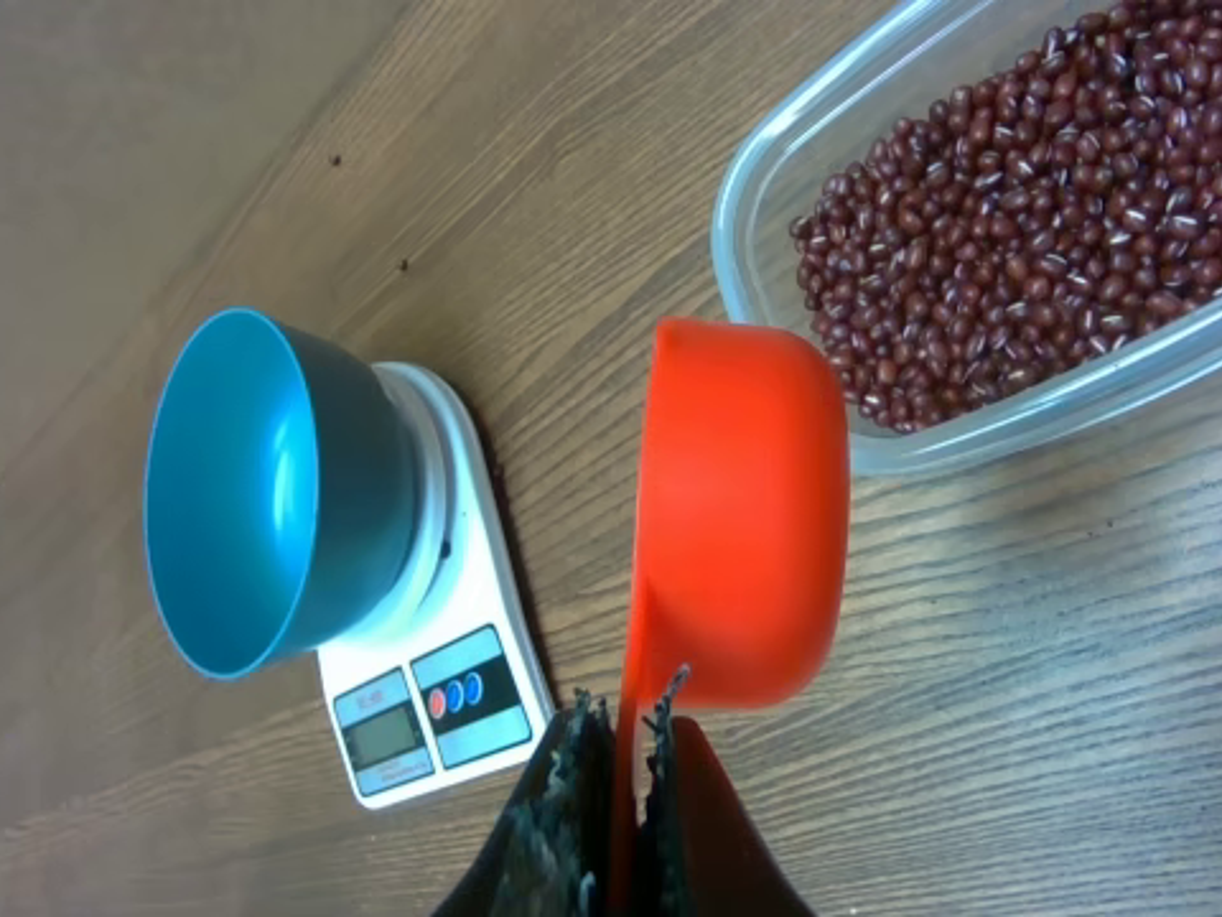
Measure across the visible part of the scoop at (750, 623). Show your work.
Actual size ≈ 2.6 cm
Opposite edges: (632, 613), (832, 631)
Size in the image = sqrt((832 - 632)^2 + (631 - 613)^2) = 201 px
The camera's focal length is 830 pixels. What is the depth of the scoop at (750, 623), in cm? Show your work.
Distance from the camera = focal length * actual size / size in the image = 830 * 2.6 / 201 = 10.7 cm
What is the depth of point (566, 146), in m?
0.399
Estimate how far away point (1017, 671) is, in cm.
25.9
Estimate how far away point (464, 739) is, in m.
0.389
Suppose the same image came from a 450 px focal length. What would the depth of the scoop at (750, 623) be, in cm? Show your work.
Distance from the camera = focal length * actual size / size in the image = 450 * 2.6 / 201 = 5.8 cm
